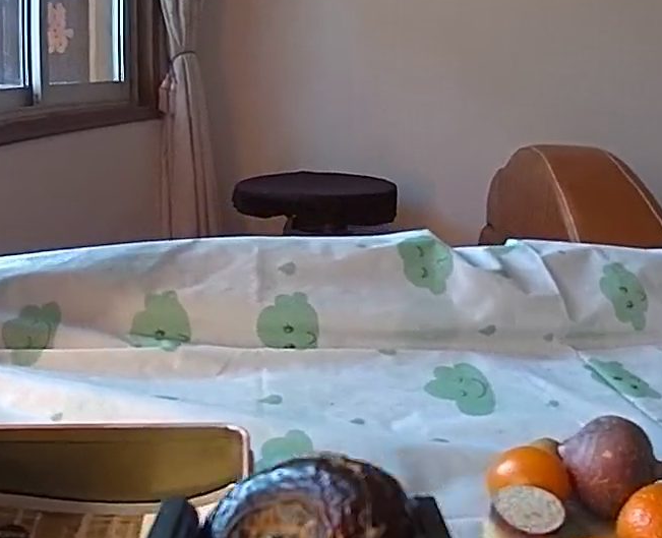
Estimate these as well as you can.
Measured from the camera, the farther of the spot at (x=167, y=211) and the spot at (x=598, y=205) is the spot at (x=167, y=211).
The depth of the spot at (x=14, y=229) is 1.6 m.
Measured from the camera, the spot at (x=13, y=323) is 0.4 m away.
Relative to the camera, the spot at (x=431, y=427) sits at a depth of 0.3 m.
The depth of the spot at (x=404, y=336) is 0.5 m.
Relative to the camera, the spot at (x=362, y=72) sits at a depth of 2.5 m.
